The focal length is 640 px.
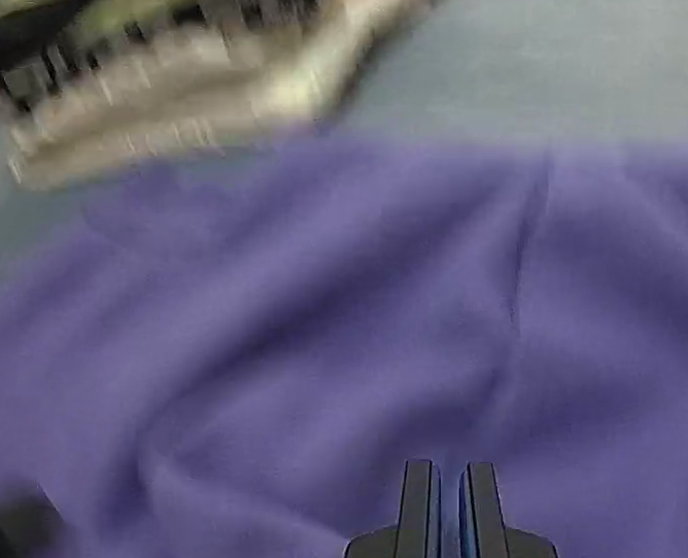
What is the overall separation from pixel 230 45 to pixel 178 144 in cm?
8.2

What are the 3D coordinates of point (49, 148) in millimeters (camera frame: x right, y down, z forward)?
(-236, -104, 461)

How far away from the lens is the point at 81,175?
1.548 feet

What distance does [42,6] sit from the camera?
1.294 ft

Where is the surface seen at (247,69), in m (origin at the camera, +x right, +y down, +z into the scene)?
(-0.067, -0.141, 0.410)

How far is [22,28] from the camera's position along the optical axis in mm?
401

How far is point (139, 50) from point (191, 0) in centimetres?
5.4

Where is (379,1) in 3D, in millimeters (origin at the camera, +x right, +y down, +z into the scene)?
(24, -222, 475)

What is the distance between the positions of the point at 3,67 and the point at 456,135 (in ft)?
1.136

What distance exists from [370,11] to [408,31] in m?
0.044

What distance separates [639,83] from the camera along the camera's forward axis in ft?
1.235

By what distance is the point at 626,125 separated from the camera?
1.144ft

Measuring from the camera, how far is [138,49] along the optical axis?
0.414 m

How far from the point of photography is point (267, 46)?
41.1cm

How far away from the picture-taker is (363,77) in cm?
45.6

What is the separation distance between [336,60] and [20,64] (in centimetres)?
24.4

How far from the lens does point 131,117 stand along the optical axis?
1.428 ft

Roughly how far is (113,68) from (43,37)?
0.201 ft
